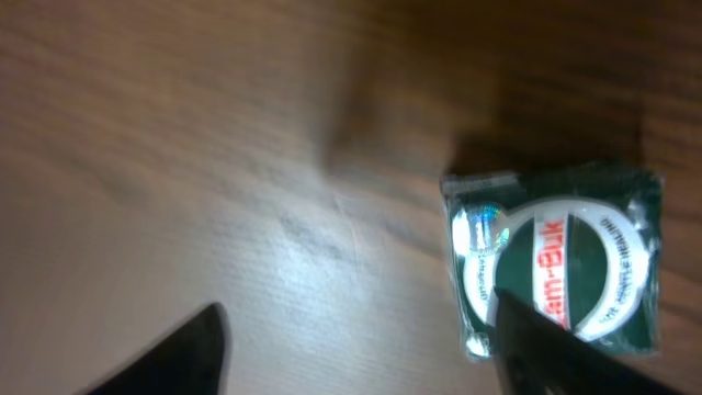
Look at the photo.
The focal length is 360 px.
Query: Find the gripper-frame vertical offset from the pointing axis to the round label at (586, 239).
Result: up 0.017 m
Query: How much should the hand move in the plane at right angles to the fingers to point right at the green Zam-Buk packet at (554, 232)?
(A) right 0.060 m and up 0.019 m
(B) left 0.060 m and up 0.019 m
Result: (A)
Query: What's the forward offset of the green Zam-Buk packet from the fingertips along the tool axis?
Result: 0.017 m
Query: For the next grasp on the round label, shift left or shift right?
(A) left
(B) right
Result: (B)
